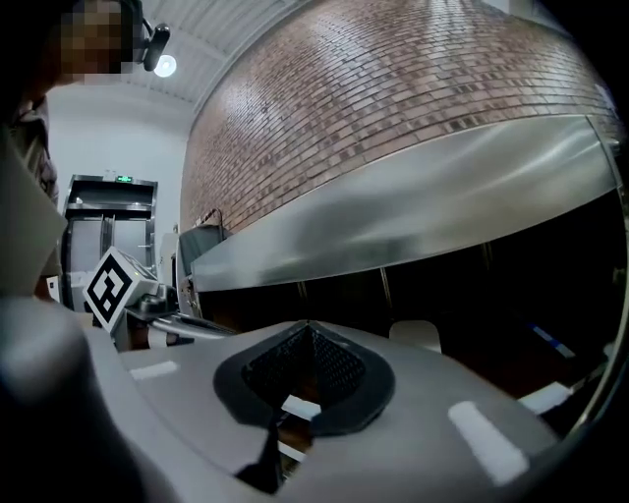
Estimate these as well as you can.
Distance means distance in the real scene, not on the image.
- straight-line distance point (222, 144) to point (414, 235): 206.3cm.
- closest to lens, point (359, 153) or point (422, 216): Point (422, 216).
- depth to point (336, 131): 65.1cm.
